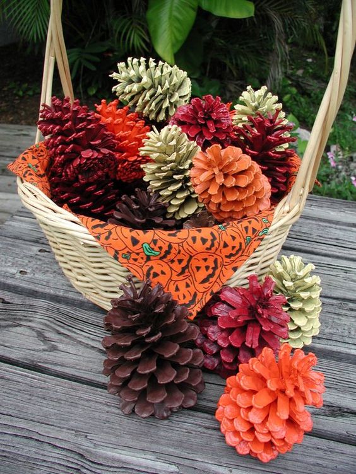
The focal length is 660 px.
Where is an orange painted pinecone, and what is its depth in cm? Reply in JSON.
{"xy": [269, 403], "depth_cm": 56.0}
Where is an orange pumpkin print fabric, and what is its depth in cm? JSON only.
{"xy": [170, 249], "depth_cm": 61.3}
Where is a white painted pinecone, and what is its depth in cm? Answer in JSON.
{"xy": [172, 170], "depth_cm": 68.1}
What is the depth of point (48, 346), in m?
0.679
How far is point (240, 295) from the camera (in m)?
0.633
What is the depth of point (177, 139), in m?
0.675
